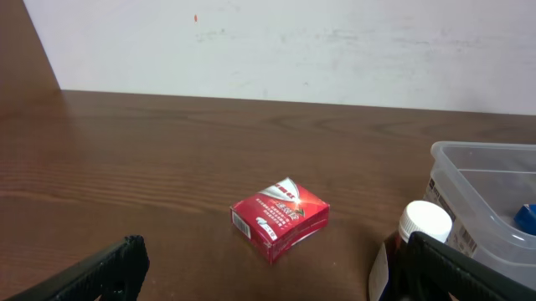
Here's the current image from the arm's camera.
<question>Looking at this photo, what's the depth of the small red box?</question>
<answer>11.0 inches</answer>
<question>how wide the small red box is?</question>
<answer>3.4 inches</answer>
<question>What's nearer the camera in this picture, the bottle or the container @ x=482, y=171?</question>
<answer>the bottle</answer>
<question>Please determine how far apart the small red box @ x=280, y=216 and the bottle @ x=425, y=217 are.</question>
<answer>5.4 inches</answer>
